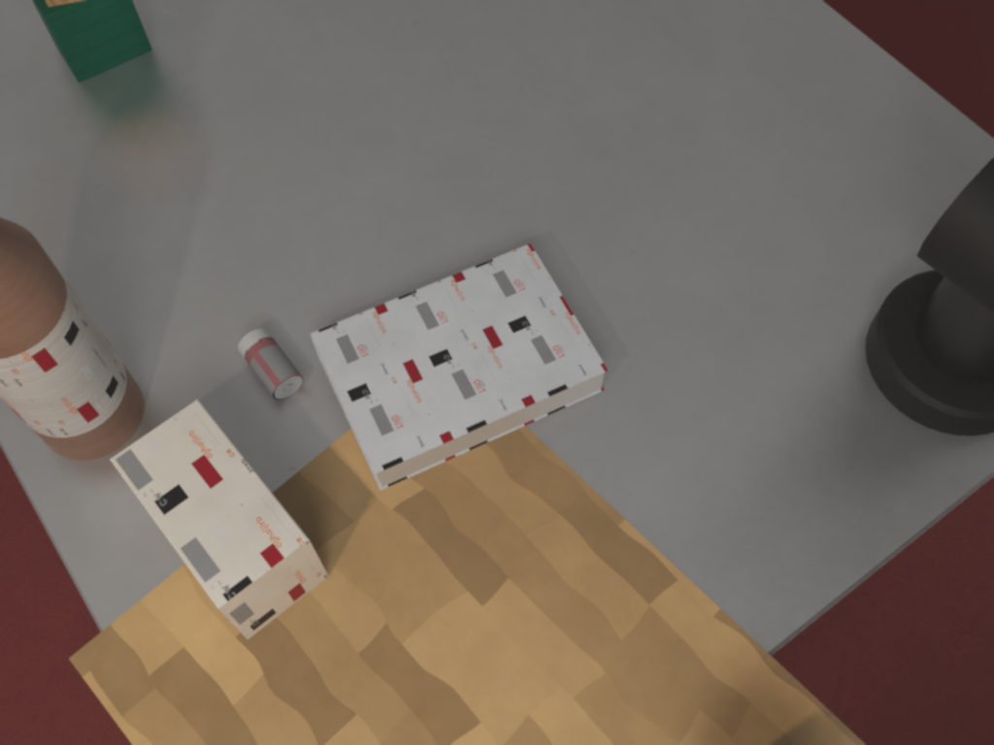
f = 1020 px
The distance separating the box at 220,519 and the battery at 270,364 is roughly 0.15 m.
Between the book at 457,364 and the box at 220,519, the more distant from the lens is the book.
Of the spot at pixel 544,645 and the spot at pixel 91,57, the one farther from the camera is the spot at pixel 91,57.
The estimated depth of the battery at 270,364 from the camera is 0.74 m.
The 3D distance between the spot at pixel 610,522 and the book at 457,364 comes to 0.16 m.
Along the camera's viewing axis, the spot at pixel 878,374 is 0.75 m out.
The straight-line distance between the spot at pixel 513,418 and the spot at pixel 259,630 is 0.22 m.
